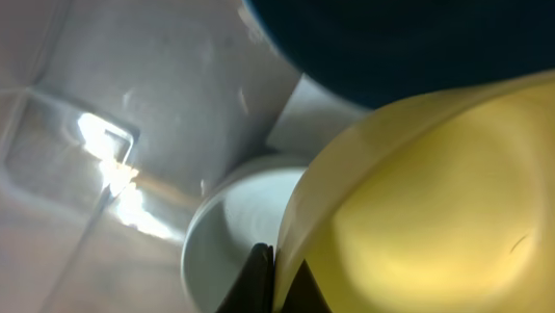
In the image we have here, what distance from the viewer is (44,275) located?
255 mm

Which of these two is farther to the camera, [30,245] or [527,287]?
[30,245]

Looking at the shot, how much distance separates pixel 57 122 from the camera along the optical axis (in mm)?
213

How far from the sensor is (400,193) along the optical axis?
0.121 meters

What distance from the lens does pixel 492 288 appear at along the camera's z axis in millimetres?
132

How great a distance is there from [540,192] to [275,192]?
0.481 feet

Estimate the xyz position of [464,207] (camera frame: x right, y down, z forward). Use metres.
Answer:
(0.068, 0.019, 0.124)

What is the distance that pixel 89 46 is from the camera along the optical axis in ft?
0.647

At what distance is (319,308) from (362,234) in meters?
0.070

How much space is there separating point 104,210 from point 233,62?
0.459 ft

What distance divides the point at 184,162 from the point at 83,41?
9.6 centimetres

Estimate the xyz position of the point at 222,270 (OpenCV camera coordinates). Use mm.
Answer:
(-39, 81, 242)

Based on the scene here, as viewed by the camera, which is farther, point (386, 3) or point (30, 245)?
point (30, 245)

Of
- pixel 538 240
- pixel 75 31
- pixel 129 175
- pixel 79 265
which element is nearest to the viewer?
pixel 538 240

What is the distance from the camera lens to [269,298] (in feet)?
0.232

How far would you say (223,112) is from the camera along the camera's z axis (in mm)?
220

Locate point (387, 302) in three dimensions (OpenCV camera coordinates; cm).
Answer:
(4.3, 5.7, 13.3)

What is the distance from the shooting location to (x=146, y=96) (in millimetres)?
211

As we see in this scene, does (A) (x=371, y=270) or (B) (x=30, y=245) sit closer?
(A) (x=371, y=270)

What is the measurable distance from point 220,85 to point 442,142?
141mm

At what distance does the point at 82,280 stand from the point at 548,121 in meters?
0.303

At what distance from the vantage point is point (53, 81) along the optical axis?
7.99 inches

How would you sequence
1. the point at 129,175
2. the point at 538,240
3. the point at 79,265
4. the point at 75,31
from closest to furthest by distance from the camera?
1. the point at 538,240
2. the point at 75,31
3. the point at 129,175
4. the point at 79,265
